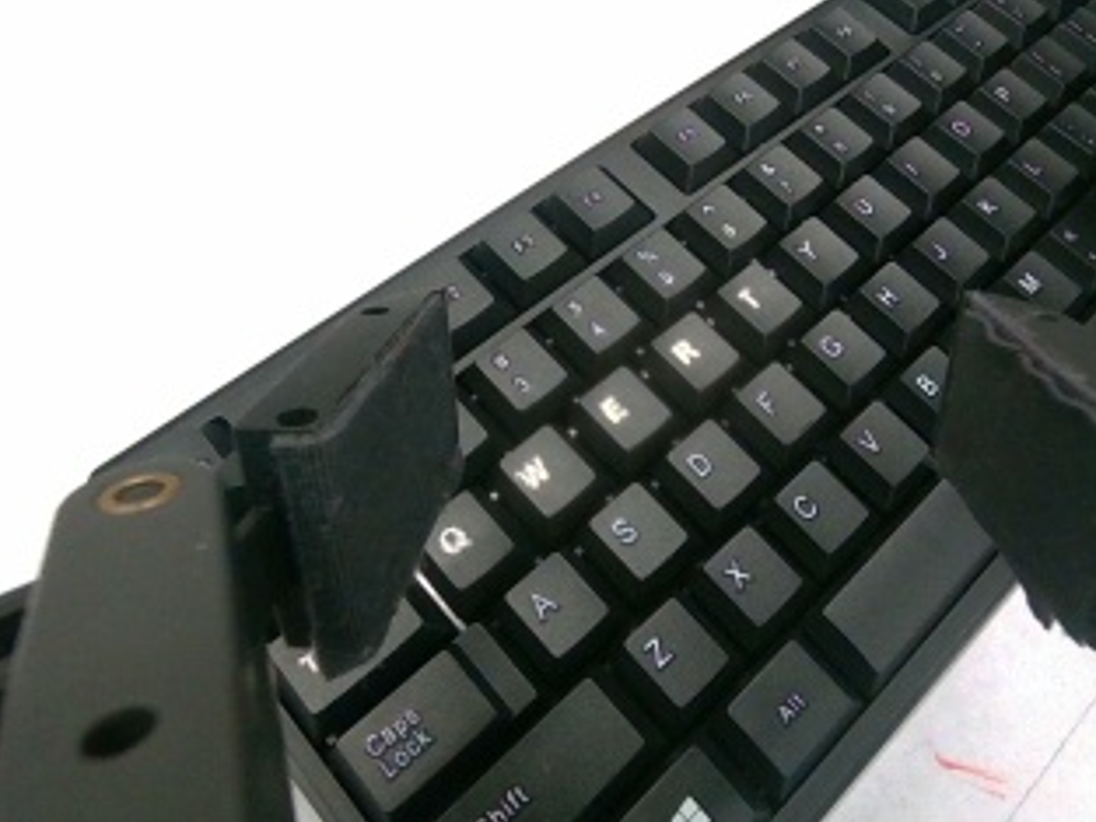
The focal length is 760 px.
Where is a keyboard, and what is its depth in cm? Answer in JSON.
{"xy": [712, 582], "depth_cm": 13.2}
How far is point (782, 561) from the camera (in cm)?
13.4
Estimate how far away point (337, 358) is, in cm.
8.8
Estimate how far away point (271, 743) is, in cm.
5.4
